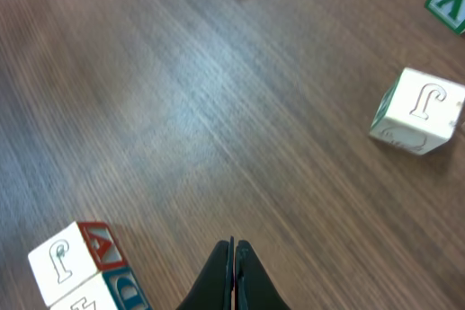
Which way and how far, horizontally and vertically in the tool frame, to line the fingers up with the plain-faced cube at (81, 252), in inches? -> Left: 3.0 in, down: 1.4 in.
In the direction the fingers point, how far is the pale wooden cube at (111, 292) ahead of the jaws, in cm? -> About 2.5 cm.
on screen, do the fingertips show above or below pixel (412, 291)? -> Above.
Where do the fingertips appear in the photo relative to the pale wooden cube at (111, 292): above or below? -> Above.
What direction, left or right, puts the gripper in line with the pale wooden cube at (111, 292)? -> Left.
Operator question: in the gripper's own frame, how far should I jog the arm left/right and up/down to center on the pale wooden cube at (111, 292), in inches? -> Left: 2.3 in, down: 1.9 in.
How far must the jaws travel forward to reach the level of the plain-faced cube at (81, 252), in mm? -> About 37 mm.
